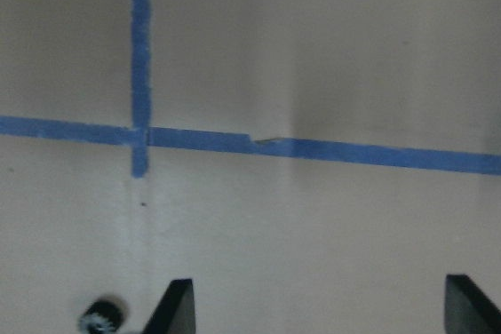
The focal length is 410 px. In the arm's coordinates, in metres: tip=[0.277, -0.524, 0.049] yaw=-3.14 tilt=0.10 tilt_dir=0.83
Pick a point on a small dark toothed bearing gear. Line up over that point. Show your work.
Small dark toothed bearing gear: at (101, 320)
Where the gripper would land: (315, 229)
Error right in the image ≈ -0.118 m
Error up in the image ≈ -0.050 m
Image right, in the arm's axes = (cos(yaw), sin(yaw)) = (cos(-3.14), sin(-3.14)) = (-1.000, -0.002)
Image up, in the arm's axes = (-sin(yaw), cos(yaw)) = (0.002, -1.000)
Move = error right × image right + error up × image up = -0.118 × (-1.000, -0.002) + (-0.050) × (0.002, -1.000) = (0.118, 0.050) m
Goal = tip + move = (0.277, -0.524) + (0.118, 0.050) = (0.395, -0.474) m
Distance to move = √(0.118² + 0.050²) = 0.128 m
Already lined up (within 0.02 m)? 0.128 ≥ 0.02, so no
